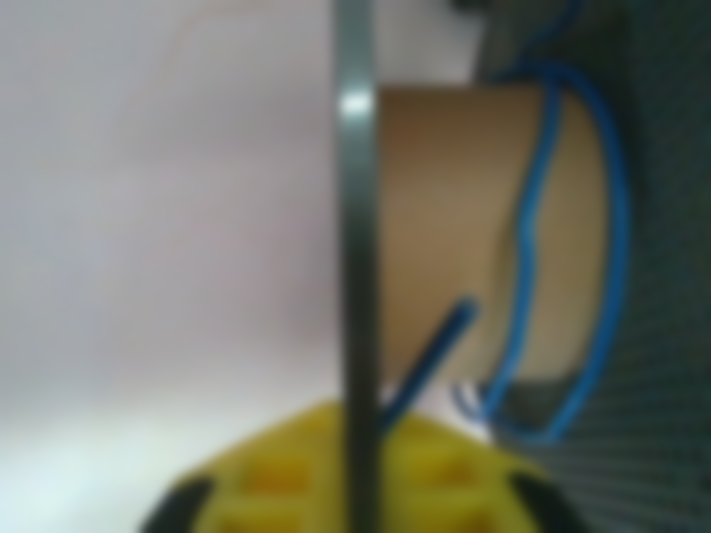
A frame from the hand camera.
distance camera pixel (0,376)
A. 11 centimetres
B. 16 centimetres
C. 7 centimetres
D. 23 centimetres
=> D
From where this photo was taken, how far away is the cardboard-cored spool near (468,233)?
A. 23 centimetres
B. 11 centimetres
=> B
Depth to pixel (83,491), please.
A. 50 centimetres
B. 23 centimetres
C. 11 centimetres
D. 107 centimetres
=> B
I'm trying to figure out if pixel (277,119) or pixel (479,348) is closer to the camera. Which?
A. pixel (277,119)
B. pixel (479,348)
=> B
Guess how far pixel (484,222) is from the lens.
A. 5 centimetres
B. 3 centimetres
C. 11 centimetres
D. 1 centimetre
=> C
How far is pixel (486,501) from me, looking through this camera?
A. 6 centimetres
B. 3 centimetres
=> A
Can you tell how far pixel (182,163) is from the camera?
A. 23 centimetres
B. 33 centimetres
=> A
